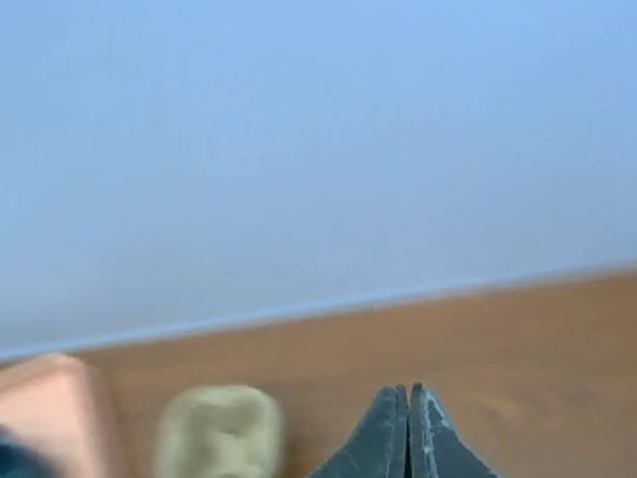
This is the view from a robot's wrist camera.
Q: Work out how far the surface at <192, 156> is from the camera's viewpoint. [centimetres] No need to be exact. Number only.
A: 59
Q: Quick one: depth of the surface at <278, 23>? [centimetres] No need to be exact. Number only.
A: 50
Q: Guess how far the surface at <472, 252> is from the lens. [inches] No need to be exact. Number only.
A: 27
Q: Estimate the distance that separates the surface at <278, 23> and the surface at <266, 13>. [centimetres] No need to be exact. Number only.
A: 1
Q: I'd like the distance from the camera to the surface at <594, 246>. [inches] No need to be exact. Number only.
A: 27
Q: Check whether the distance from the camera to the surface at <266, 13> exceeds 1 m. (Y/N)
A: N
